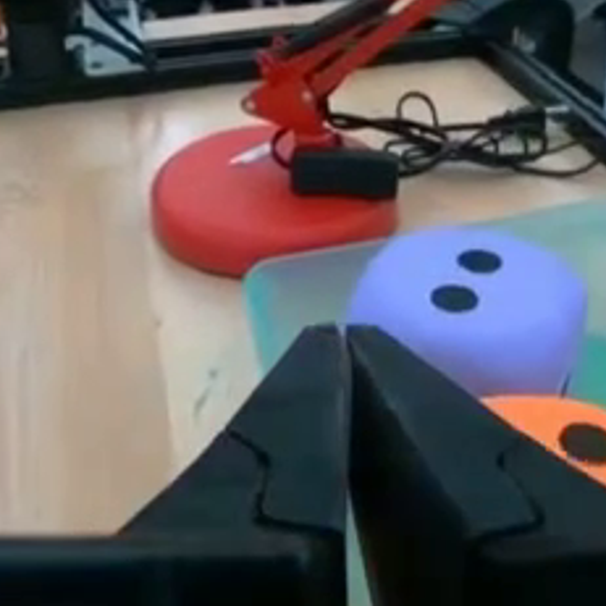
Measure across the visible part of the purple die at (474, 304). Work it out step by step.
Physical size ≈ 8.0 cm
Edges: (375, 255), (577, 356)
Size in pixels = √((577 − 375)² + (356 − 255)²) = 226 px
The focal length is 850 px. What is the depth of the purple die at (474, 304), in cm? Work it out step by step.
Depth = focal length × physical size / size in pixels = 850 × 8.0 / 226 = 30.1 cm
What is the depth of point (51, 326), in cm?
43.1
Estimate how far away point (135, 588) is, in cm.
3.5
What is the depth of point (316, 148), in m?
0.48
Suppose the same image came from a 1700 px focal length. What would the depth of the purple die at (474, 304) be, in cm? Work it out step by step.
Depth = focal length × physical size / size in pixels = 1700 × 8.0 / 226 = 60.2 cm
